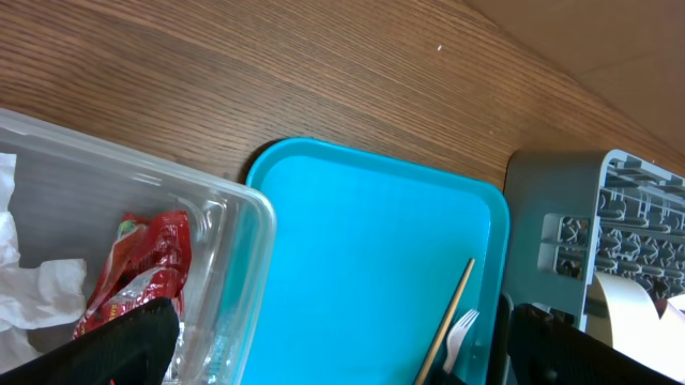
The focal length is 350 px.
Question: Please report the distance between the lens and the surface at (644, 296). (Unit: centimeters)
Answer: 36.0 cm

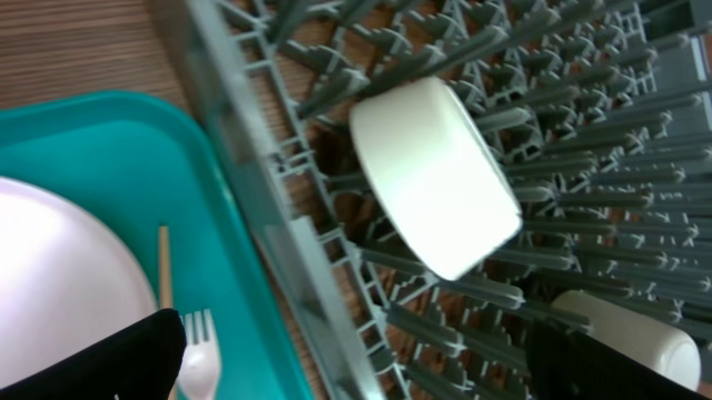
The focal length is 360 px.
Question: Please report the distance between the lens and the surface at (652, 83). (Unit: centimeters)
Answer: 41.4 cm

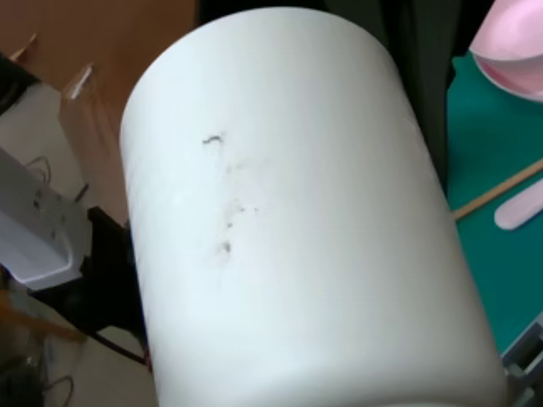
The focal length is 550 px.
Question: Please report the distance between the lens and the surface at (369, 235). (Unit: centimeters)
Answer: 8.8 cm

